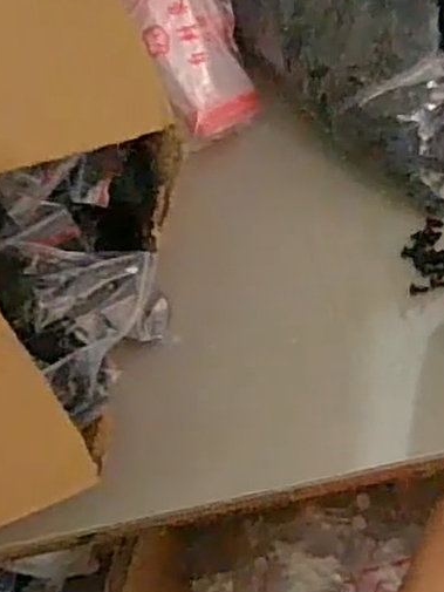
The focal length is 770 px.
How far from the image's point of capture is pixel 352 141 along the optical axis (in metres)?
0.39

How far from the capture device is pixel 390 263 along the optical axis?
0.39 m

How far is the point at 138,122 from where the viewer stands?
0.32 meters

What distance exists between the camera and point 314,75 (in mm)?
394

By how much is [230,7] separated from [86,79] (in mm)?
134

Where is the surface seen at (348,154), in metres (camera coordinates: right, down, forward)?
(0.065, -0.073, 0.388)

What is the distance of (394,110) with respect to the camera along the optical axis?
0.38 metres

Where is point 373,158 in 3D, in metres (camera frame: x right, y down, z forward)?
(0.078, -0.070, 0.385)

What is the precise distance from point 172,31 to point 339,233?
135 mm

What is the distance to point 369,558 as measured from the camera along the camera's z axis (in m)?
0.50

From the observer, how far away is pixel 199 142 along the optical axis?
41.5 centimetres

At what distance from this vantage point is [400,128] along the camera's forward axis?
14.83 inches

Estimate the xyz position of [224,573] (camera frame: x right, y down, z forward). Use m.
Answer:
(0.003, 0.182, 0.514)

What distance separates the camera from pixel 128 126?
0.32m

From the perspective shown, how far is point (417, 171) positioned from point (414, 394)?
0.371ft
